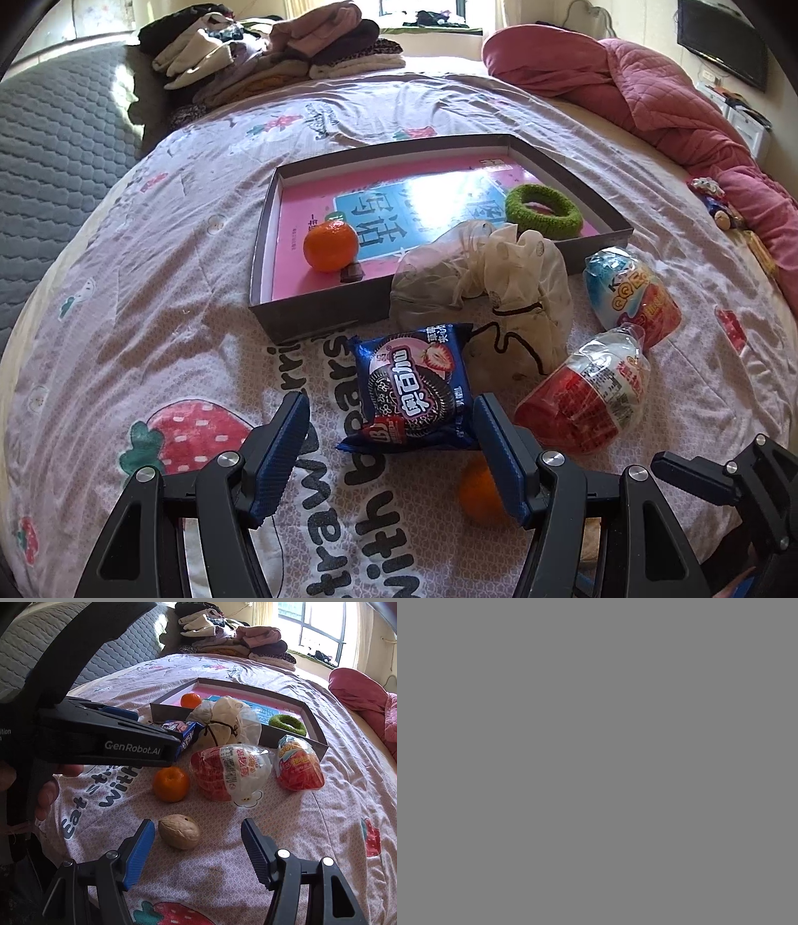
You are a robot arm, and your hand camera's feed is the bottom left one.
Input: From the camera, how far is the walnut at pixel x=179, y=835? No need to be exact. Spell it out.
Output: one hundred fourteen millimetres
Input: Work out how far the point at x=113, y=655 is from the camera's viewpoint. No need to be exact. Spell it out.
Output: six hundred seventy-two millimetres
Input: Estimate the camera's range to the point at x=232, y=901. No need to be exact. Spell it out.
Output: eighty-eight millimetres
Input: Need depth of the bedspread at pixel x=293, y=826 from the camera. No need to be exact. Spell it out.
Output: one hundred thirty-seven millimetres
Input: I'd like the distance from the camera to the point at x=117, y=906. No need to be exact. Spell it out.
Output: thirty-seven millimetres
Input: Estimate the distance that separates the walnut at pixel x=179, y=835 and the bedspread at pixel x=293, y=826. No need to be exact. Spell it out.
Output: one hundred fifteen millimetres
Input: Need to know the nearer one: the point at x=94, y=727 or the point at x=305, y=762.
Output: the point at x=94, y=727
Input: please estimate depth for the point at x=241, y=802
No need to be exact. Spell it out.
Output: one hundred sixty-one millimetres
